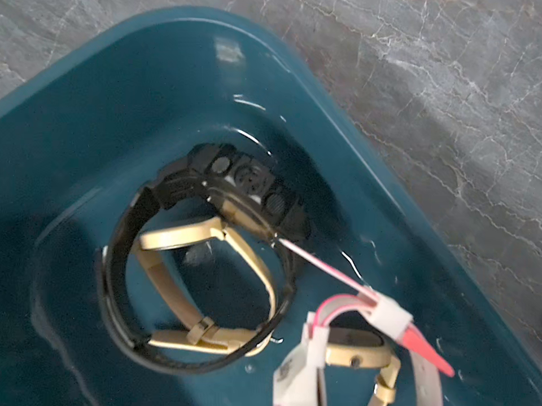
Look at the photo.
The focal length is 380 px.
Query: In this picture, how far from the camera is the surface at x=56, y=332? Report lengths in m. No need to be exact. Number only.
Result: 0.18
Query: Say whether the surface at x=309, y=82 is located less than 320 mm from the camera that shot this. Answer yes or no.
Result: Yes
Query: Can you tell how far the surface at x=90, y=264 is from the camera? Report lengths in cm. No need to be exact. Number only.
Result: 19
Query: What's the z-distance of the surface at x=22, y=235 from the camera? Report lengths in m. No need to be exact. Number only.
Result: 0.18
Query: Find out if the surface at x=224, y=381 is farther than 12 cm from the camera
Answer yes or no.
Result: Yes
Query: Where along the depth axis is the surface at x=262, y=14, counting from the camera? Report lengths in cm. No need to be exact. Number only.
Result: 22
